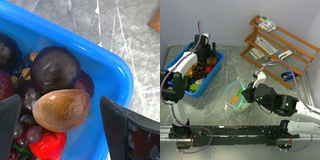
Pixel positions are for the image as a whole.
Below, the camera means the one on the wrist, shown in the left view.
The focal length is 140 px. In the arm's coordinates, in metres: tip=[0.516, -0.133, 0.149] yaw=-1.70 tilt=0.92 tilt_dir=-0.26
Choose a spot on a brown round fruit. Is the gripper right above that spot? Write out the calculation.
Brown round fruit: pixel (62, 109)
Going straight down, the gripper lands at: (58, 96)
Gap right in the image ≈ 0.005 m
Gap up in the image ≈ -0.013 m
Image right, in the arm's axes = (cos(yaw), sin(yaw)) = (cos(-1.70), sin(-1.70)) = (-0.129, -0.992)
Image up, in the arm's axes = (-sin(yaw), cos(yaw)) = (0.992, -0.129)
Move = gap right × image right + gap up × image up = 0.005 × (-0.129, -0.992) + (-0.013) × (0.992, -0.129) = (-0.014, -0.003) m
Target = tip + move = (0.516, -0.133) + (-0.014, -0.003) = (0.502, -0.136) m
Distance to move = √((-0.014)² + (-0.003)²) = 0.014 m
Lined up (within 0.02 m)? 0.014 < 0.02, so yes
